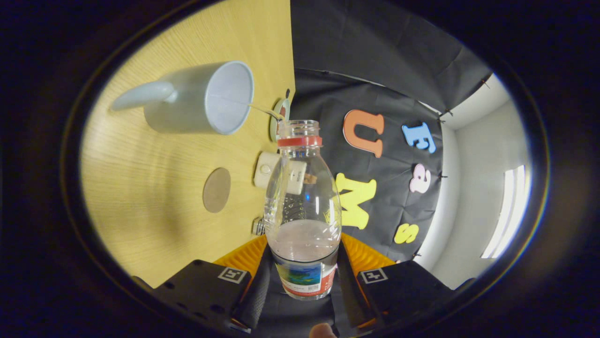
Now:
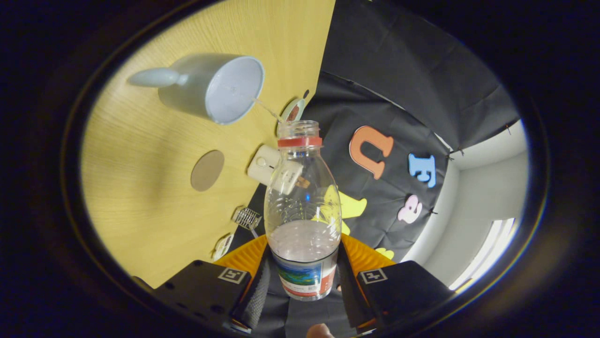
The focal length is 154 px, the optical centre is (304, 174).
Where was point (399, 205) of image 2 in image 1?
[408, 177]
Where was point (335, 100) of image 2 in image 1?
[316, 93]
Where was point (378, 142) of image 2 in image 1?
[370, 122]
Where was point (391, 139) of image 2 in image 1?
[380, 116]
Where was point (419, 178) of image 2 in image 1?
[418, 147]
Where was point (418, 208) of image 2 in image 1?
[427, 175]
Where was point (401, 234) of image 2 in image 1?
[419, 205]
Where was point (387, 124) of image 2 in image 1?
[372, 103]
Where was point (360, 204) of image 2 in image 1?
[370, 186]
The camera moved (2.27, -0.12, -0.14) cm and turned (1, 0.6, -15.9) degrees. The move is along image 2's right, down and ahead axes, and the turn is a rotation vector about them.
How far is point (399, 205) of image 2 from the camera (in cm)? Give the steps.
Match in image 1: (408, 177)
Lens distortion: too large to triangulate
Estimated depth ~ 95.1 cm
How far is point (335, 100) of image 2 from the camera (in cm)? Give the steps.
Match in image 1: (316, 93)
Lens distortion: too large to triangulate
Estimated depth ~ 86.5 cm
